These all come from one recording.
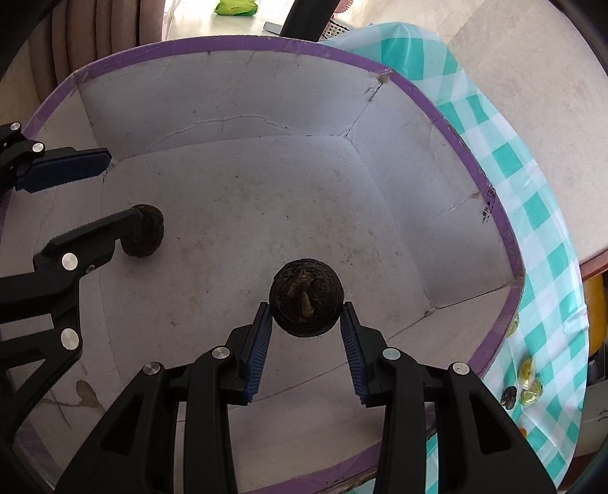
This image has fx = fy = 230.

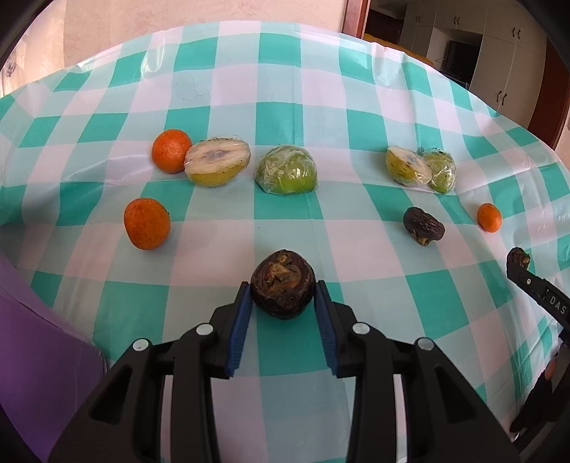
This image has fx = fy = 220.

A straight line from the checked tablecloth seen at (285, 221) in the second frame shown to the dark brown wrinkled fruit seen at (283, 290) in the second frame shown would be 0.075 m long.
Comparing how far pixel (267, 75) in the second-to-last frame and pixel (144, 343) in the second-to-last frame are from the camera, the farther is pixel (267, 75) in the second-to-last frame.
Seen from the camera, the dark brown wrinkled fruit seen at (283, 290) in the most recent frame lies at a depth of 0.110 m.
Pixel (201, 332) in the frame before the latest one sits 0.149 m from the camera.
